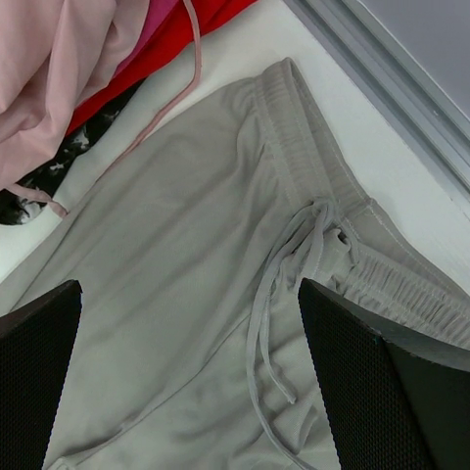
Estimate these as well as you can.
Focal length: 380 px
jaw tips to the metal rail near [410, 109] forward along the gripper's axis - 8 inches
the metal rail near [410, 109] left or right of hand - Right
